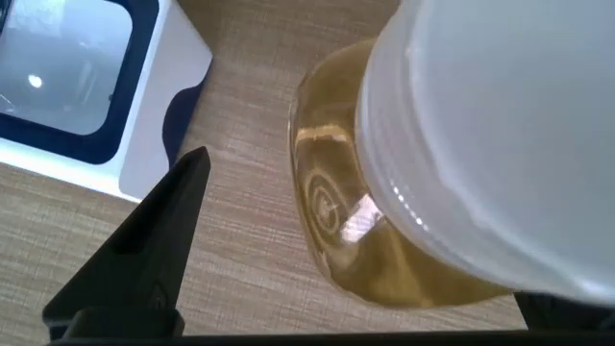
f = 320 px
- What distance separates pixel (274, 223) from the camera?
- 0.189 metres
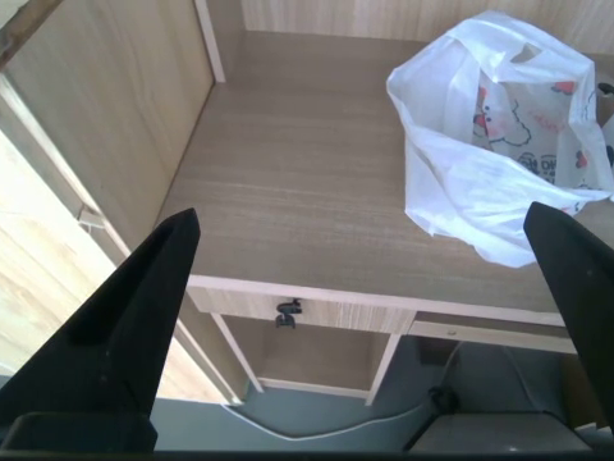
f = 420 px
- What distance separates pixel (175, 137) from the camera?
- 0.530 metres
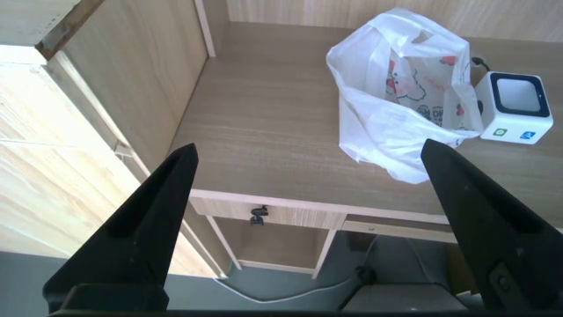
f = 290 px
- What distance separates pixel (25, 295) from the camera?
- 1.007 metres
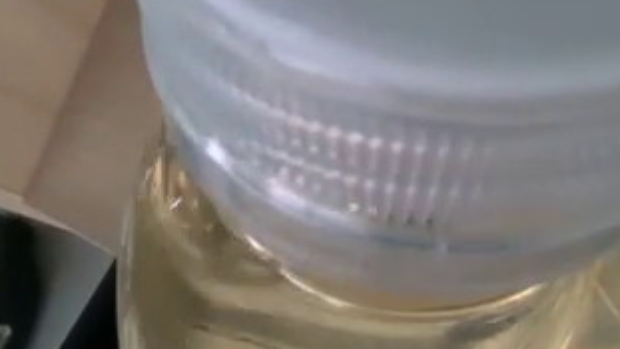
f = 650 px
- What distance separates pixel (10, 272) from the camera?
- 1.682 metres
